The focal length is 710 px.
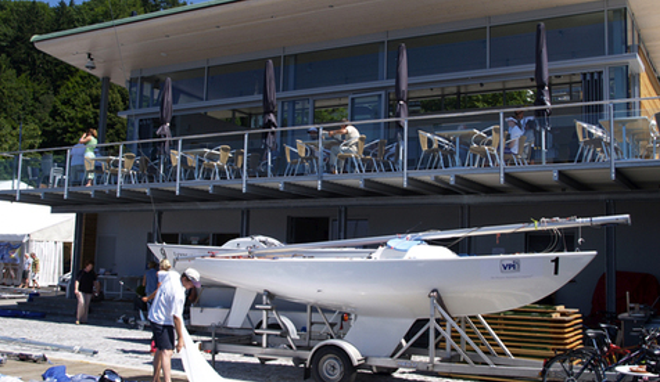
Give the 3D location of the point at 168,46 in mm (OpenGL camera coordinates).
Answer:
(-4712, 4228, -20726)

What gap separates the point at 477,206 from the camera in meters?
16.5

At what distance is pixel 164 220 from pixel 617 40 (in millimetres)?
13549

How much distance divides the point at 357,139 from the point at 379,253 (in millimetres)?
5753

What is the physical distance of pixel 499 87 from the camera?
1653 cm

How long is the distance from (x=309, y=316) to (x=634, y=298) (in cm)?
765

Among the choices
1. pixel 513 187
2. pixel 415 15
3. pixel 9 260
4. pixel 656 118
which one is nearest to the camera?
pixel 656 118

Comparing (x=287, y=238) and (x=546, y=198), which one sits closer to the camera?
(x=546, y=198)

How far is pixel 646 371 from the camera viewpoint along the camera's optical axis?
6.52 meters

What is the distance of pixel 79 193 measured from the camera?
64.8 feet

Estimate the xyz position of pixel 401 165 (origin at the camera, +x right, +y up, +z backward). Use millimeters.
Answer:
(1460, 526, -14545)

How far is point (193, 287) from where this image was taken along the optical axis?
36.7 ft

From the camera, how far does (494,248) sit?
16251 millimetres

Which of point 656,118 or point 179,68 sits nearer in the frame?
point 656,118

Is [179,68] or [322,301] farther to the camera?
[179,68]

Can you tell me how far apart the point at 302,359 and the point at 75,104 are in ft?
175

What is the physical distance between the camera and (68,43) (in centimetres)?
2113

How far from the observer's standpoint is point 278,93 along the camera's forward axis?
19.5m

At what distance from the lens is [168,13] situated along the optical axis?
61.3 feet

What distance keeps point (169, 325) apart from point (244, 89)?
12516 millimetres

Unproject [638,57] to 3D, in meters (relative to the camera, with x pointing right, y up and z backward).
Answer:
(6.81, 2.95, -15.56)

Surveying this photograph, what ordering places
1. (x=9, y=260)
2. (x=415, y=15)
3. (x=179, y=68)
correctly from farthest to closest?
1. (x=9, y=260)
2. (x=179, y=68)
3. (x=415, y=15)

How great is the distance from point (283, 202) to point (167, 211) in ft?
15.9
